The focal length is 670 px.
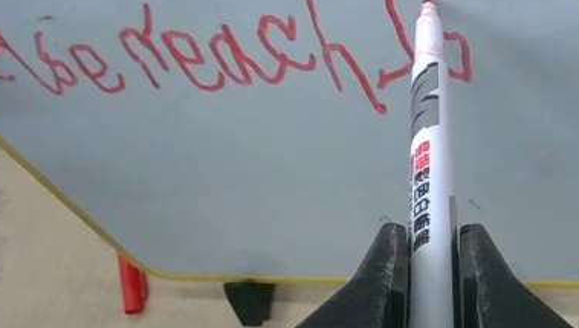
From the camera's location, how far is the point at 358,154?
268 mm

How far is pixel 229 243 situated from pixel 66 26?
0.139 meters

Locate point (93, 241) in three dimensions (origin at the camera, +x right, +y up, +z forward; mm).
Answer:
(-131, -54, 500)

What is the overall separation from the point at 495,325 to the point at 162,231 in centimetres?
30.4

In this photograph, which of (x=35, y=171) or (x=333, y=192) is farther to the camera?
(x=35, y=171)

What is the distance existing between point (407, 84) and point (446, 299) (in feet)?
0.413

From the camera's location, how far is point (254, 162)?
0.981 feet

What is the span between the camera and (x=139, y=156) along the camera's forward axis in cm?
32.7

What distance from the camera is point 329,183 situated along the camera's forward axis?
292mm

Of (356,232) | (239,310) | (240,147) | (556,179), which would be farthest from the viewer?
(239,310)

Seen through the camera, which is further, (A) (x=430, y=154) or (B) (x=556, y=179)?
(B) (x=556, y=179)

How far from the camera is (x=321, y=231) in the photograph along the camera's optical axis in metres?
0.322

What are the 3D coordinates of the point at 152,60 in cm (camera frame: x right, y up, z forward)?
(-5.0, 4.0, 27.1)

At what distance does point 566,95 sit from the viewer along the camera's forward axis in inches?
8.11

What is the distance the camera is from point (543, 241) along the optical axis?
26.8cm

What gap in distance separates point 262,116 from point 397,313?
177mm

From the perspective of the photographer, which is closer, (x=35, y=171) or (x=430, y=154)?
(x=430, y=154)

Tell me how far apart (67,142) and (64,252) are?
19.4 centimetres

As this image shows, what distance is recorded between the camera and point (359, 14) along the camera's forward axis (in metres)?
0.215

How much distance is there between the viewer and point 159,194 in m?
0.348

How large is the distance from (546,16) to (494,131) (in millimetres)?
55

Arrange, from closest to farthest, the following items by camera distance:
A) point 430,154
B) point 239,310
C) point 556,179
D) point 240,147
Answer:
point 430,154, point 556,179, point 240,147, point 239,310

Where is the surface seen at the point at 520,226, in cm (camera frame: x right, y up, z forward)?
(9.6, -2.6, 26.6)
